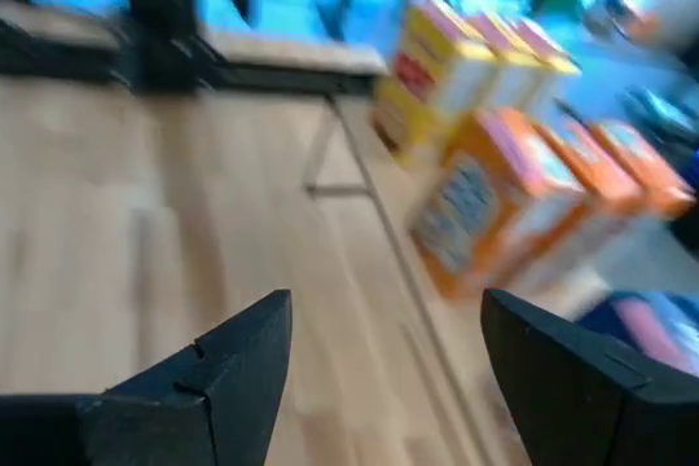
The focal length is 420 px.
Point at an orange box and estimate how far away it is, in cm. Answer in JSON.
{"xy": [506, 193], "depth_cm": 24.7}
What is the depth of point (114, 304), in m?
0.39
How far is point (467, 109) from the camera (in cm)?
37.3
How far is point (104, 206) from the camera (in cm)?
45.0
